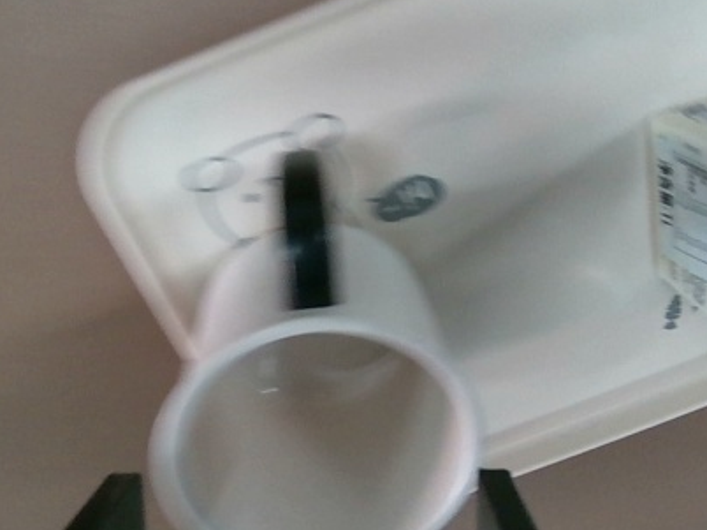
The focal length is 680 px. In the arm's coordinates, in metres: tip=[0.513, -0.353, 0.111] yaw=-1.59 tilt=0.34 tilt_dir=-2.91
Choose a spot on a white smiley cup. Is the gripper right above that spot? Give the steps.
White smiley cup: pixel (317, 441)
Going straight down, the gripper lands at: (301, 271)
Error right in the image ≈ 0.002 m
Error up in the image ≈ -0.056 m
Image right, in the arm's axes = (cos(yaw), sin(yaw)) = (cos(-1.59), sin(-1.59)) = (-0.019, -1.000)
Image up, in the arm's axes = (-sin(yaw), cos(yaw)) = (1.000, -0.019)
Move = error right × image right + error up × image up = 0.002 × (-0.019, -1.000) + (-0.056) × (1.000, -0.019) = (-0.056, -0.001) m
New position = tip + move = (0.513, -0.353) + (-0.056, -0.001) = (0.457, -0.354) m
Length of the move = √((-0.056)² + (-0.001)²) = 0.056 m
Lined up (within 0.02 m)? 0.056 ≥ 0.02, so no
